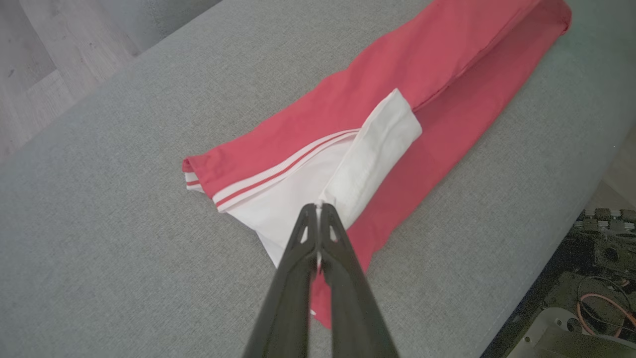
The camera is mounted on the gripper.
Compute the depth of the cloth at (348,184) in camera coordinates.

4.9 in

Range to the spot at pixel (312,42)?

10.5 in

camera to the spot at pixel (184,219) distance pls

8.4 in

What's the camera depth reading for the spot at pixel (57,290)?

8.0 in

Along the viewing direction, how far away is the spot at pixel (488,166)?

8.9 in

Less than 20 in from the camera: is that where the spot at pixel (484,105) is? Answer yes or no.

yes

